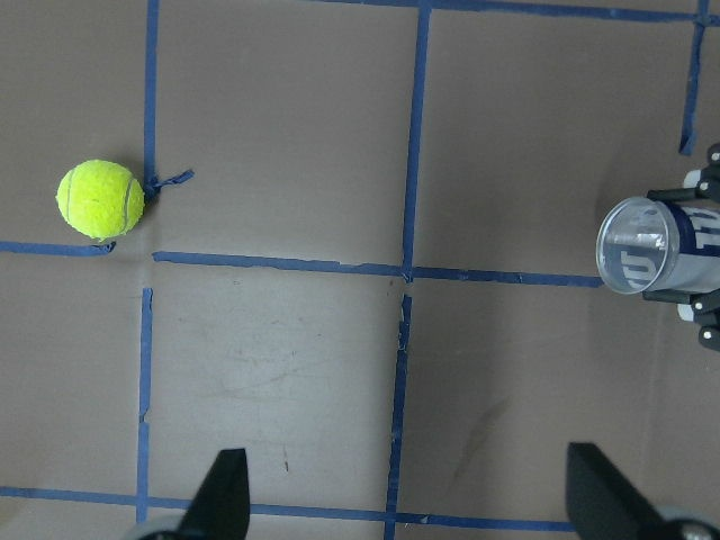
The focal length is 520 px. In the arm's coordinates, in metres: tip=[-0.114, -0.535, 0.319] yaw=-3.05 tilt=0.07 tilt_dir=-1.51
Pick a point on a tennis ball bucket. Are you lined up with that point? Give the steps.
Tennis ball bucket: at (656, 246)
Spot straight below the gripper: (378, 318)
Error right in the image ~ 0.194 m
Error up in the image ~ 0.063 m
Image right, in the arm's axes = (cos(yaw), sin(yaw)) = (cos(-3.05), sin(-3.05)) = (-0.996, -0.091)
Image up, in the arm's axes = (-sin(yaw), cos(yaw)) = (0.091, -0.996)
Move = error right * image right + error up * image up = 0.194 * (-0.996, -0.091) + 0.063 * (0.091, -0.996) = (-0.187, -0.080) m
Goal = tip + move = (-0.114, -0.535) + (-0.187, -0.080) = (-0.301, -0.615) m
Distance to move = sqrt((-0.187)**2 + (-0.080)**2) = 0.203 m
Lined up (within 0.02 m)? 0.203 >= 0.02, so no
